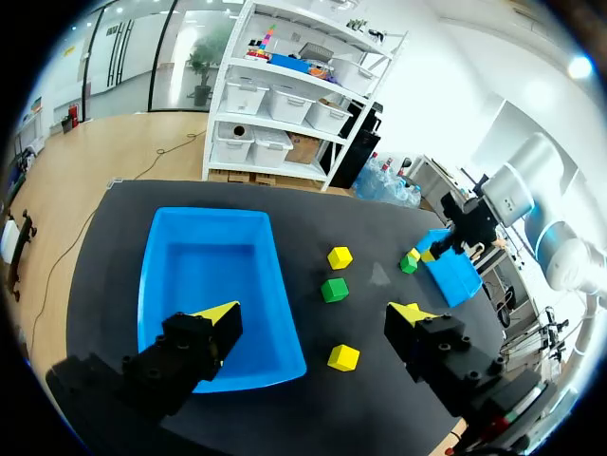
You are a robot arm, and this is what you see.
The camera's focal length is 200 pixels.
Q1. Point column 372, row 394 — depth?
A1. 0.7 feet

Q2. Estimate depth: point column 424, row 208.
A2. 8.6 feet

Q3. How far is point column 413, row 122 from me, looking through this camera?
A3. 6.6 feet

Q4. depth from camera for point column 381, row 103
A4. 5.8 feet

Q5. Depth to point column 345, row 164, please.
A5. 6.2 feet

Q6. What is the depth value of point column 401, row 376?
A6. 0.9 feet

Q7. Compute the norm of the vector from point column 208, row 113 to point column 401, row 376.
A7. 10.5 feet

